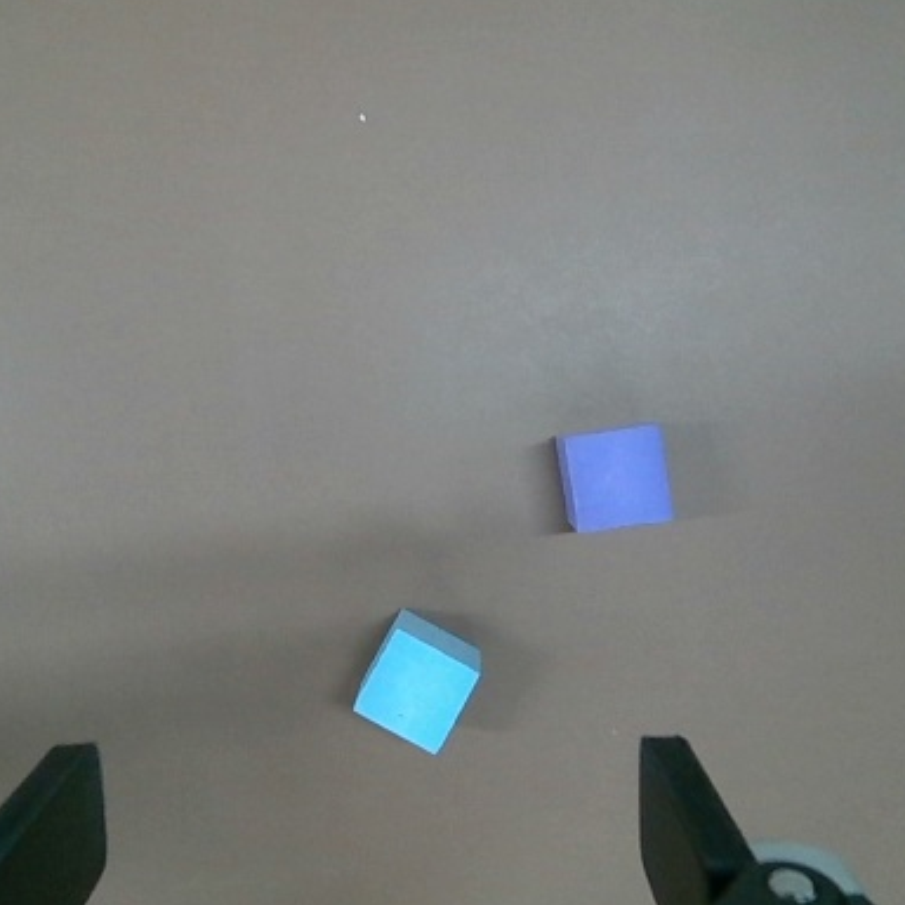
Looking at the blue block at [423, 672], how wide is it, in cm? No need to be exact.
approximately 6 cm
